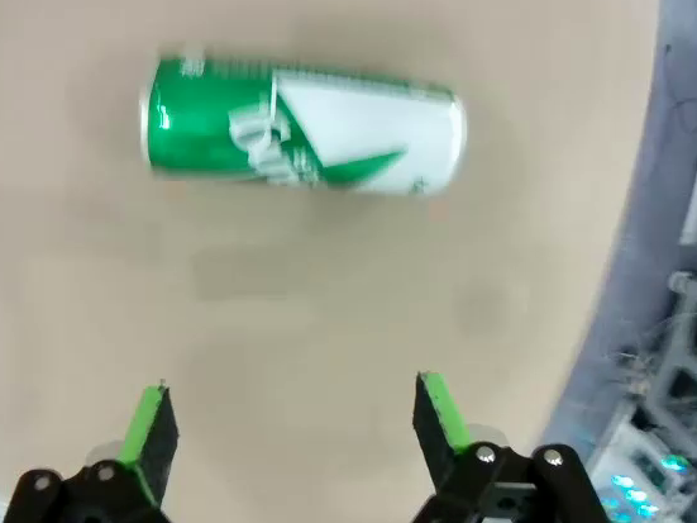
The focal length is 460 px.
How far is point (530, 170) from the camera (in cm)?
24.7
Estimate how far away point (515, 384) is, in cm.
30.5
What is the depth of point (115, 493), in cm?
8.3
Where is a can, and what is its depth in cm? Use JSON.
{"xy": [222, 118], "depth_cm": 16.2}
